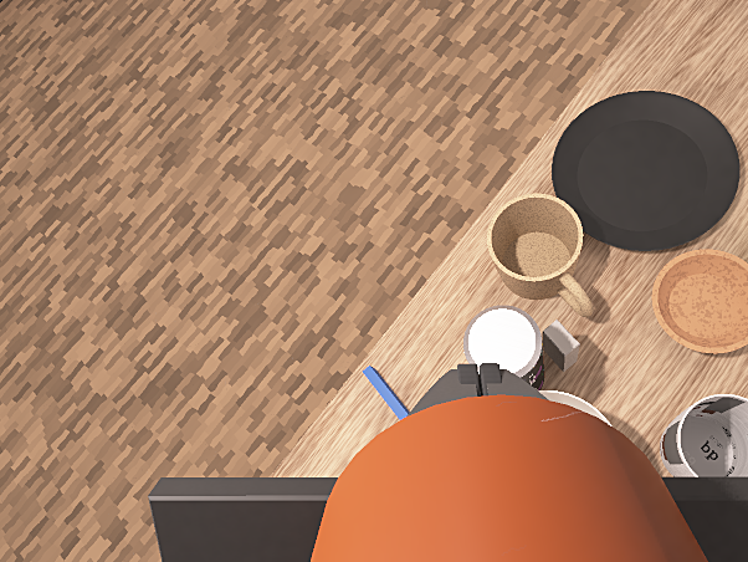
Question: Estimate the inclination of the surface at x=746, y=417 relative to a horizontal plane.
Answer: approximately 88 degrees

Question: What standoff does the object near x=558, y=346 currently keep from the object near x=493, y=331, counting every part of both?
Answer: approximately 0.8 centimeters

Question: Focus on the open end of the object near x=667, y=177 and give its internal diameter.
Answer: approximately 16.1 centimeters

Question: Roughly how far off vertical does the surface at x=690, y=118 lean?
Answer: approximately 64 degrees

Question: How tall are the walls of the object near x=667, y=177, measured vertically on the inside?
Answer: approximately 1.2 centimeters

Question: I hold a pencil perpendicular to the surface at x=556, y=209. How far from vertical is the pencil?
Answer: approximately 86 degrees

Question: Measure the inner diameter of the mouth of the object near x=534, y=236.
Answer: approximately 7.1 centimeters

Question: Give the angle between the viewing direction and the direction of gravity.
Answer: approximately 25 degrees

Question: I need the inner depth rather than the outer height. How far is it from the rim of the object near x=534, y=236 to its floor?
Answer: approximately 6.3 centimeters

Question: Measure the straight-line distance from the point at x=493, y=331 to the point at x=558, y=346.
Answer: approximately 7.8 centimeters

